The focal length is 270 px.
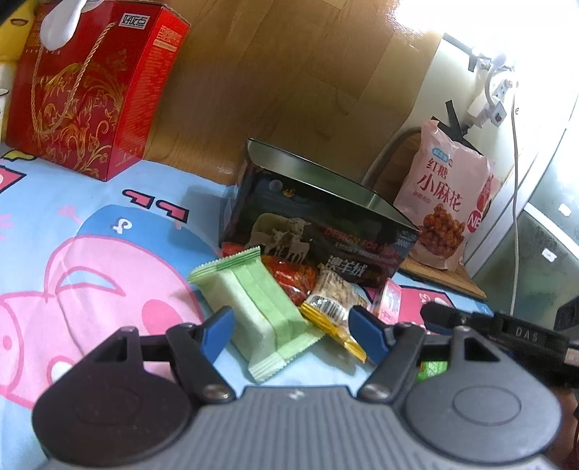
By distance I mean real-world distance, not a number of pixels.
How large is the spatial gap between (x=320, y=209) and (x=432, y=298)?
0.248m

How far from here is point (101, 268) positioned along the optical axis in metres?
0.149

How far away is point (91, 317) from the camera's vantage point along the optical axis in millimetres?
119

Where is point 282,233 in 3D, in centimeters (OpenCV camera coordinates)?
(-1.2, -1.3, 23.7)

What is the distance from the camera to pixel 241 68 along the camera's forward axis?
0.304 m

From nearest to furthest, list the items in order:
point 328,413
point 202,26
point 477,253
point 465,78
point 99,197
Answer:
point 328,413, point 99,197, point 202,26, point 465,78, point 477,253

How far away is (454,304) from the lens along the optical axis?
38.2cm

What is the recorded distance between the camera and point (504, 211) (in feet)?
1.773

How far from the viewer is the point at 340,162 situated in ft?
1.422

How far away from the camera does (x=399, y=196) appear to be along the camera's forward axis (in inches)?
17.21

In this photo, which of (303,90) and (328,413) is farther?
(303,90)

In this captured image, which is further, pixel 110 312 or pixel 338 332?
pixel 338 332

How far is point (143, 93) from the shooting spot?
0.739ft

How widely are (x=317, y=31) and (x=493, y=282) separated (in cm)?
67.2

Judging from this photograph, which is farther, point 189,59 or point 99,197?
point 189,59

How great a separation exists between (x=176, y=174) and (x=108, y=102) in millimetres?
144

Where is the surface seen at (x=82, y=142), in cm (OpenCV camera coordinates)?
(-23.1, -11.4, 20.5)

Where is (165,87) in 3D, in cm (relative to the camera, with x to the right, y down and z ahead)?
(-18.4, -22.5, 29.6)

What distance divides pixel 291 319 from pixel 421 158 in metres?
0.371

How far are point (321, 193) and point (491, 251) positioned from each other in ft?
1.979

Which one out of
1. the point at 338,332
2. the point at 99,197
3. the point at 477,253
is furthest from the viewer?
the point at 477,253

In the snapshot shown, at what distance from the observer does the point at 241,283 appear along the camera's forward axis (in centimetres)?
17.3

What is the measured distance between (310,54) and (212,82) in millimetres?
143
